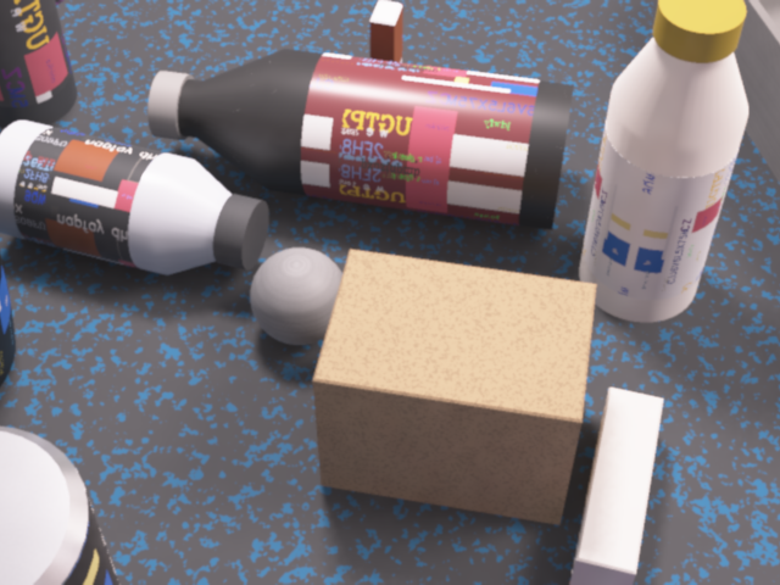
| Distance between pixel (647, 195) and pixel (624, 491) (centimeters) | 11.2 |
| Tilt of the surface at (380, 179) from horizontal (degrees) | 85 |
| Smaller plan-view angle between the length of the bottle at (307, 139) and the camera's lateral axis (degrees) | 11 |
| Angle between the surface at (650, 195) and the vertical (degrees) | 0 |
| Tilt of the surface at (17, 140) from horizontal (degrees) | 2 |
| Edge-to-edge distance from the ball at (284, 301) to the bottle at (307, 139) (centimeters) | 3.8 |
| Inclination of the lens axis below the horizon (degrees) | 50 |
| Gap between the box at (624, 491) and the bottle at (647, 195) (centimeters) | 5.3 |
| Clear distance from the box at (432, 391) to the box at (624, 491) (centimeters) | 0.8 |
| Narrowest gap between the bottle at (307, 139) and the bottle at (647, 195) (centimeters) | 1.4 |
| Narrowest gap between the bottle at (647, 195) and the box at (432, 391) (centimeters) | 4.6 |
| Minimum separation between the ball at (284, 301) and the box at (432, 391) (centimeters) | 0.9 |
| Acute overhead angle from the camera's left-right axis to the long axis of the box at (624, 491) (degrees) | 75 |
